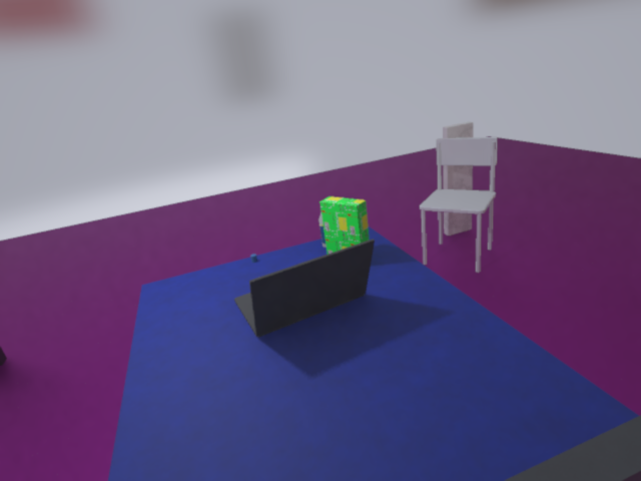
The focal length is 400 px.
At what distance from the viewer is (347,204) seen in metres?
1.333

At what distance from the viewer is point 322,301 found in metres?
1.135

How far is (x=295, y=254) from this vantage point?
1574 millimetres

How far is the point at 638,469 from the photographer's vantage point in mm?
175

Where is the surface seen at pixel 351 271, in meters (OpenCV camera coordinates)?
(0.085, 0.085, 1.112)

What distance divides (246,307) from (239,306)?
2.6 centimetres

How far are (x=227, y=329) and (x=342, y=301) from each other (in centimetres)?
34.2

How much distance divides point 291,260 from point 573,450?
1.360m

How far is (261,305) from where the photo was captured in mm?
1019

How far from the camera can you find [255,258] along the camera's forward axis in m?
1.546

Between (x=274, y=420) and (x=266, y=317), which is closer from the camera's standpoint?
(x=274, y=420)

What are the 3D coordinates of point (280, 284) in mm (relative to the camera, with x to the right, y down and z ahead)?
(-100, 110, 1003)

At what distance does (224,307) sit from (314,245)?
49.6cm

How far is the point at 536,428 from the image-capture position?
0.729 meters

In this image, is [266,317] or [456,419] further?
[266,317]

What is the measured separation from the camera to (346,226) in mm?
1374

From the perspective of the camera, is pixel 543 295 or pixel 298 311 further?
pixel 543 295
